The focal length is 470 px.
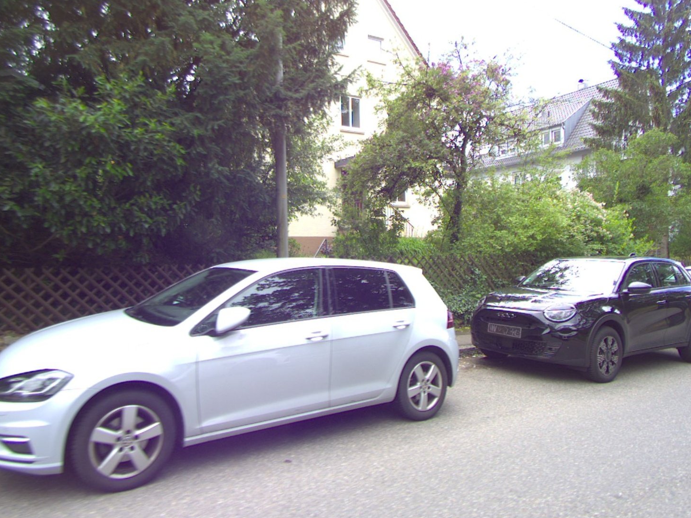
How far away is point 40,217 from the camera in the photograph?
5.43 m

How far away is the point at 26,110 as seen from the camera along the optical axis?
520cm

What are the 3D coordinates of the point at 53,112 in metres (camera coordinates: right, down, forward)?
(-3.41, -1.65, 5.19)

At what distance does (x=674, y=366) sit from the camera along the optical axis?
274 inches

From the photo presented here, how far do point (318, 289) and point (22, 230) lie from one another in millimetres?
4249

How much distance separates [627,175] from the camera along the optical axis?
15.2m

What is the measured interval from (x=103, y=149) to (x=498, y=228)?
7.81 meters

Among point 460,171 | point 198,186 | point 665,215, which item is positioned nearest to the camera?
point 198,186

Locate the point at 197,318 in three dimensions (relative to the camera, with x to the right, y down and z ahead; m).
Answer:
(-1.05, 0.41, 3.24)

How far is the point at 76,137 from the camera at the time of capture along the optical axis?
4863mm

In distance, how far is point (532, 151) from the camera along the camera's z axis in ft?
38.0

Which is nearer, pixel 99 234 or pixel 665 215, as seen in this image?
pixel 99 234

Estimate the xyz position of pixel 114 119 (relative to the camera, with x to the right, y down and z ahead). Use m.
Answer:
(-2.66, -1.55, 5.18)

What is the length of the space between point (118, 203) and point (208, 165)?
1205mm

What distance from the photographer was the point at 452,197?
38.8 feet

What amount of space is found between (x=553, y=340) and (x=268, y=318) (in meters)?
3.99

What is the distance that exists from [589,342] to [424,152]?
6.34 metres

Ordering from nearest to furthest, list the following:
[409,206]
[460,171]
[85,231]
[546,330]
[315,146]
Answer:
1. [85,231]
2. [546,330]
3. [315,146]
4. [460,171]
5. [409,206]

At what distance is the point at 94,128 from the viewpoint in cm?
483

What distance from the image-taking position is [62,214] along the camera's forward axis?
5178 millimetres

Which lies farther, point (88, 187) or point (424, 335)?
point (88, 187)

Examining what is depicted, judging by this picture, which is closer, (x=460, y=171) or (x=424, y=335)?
(x=424, y=335)

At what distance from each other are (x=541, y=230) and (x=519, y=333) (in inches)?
204
